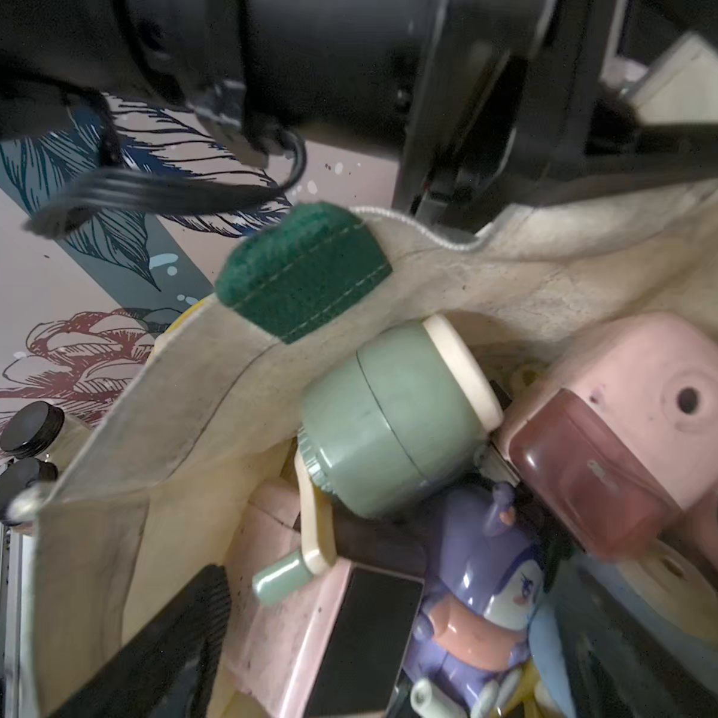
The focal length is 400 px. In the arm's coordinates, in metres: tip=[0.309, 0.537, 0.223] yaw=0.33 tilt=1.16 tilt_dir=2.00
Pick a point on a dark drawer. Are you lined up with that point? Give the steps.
Dark drawer: pixel (367, 644)
Spot straight below the gripper: (443, 639)
Offset right in the image ≈ -0.026 m
Offset up in the image ≈ -0.004 m
Image right, in the arm's axes = (cos(yaw), sin(yaw)) = (cos(0.33), sin(0.33)) = (0.946, 0.324)
Image up, in the arm's axes = (-sin(yaw), cos(yaw)) = (-0.324, 0.946)
Move = offset right × image right + offset up × image up = -0.026 × (0.946, 0.324) + (-0.004) × (-0.324, 0.946) = (-0.023, -0.012) m
New position = tip + move = (0.309, 0.537) + (-0.023, -0.012) = (0.286, 0.525) m
Length of the move = √((-0.023)² + (-0.012)²) = 0.026 m
Lined up (within 0.02 m)? 0.026 ≥ 0.02, so no
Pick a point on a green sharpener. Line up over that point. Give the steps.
Green sharpener: pixel (393, 428)
Spot straight below the gripper: (443, 639)
Offset right in the image ≈ -0.004 m
Offset up in the image ≈ 0.049 m
Image right, in the arm's axes = (cos(yaw), sin(yaw)) = (cos(0.33), sin(0.33)) = (0.946, 0.324)
Image up, in the arm's axes = (-sin(yaw), cos(yaw)) = (-0.324, 0.946)
Move = offset right × image right + offset up × image up = -0.004 × (0.946, 0.324) + 0.049 × (-0.324, 0.946) = (-0.020, 0.045) m
New position = tip + move = (0.309, 0.537) + (-0.020, 0.045) = (0.289, 0.582) m
Length of the move = √((-0.020)² + 0.045²) = 0.049 m
Lined up already (within 0.02 m)? 0.049 ≥ 0.02, so no
